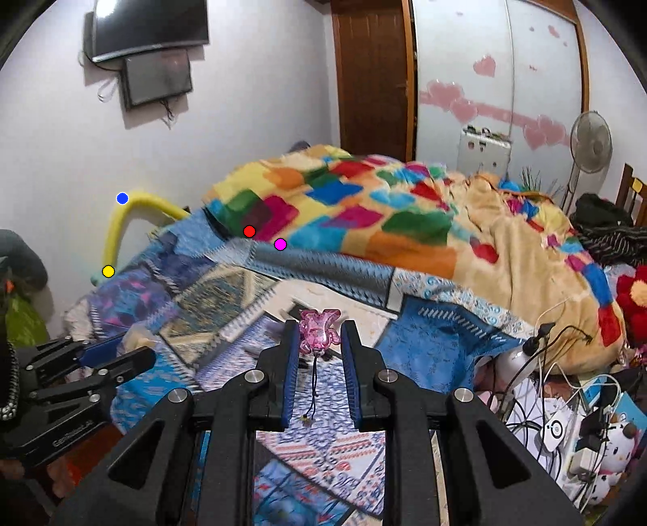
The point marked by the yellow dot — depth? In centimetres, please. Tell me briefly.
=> 79.6cm or so.
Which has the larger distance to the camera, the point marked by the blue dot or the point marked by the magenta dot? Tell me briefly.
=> The point marked by the blue dot, by depth.
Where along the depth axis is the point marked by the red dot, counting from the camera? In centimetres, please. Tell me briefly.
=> Roughly 68.9cm.
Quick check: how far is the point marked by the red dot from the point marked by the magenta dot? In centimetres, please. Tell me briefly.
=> About 13.6cm apart.
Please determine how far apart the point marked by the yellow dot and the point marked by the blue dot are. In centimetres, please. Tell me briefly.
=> Around 37.4cm.
